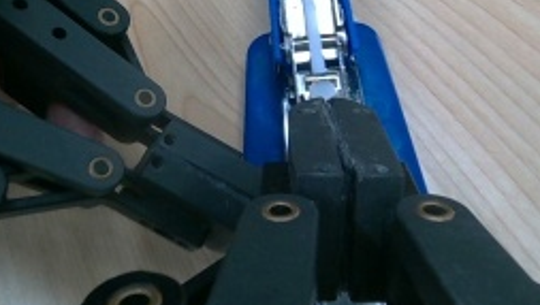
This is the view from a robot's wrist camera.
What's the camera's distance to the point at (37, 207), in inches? 3.3 inches
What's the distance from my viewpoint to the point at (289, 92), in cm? 14.3 centimeters
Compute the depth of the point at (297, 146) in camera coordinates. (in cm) 9.9 centimeters
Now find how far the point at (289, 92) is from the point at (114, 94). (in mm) 63 millimeters
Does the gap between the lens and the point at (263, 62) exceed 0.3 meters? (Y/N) N
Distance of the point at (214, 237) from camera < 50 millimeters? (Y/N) N
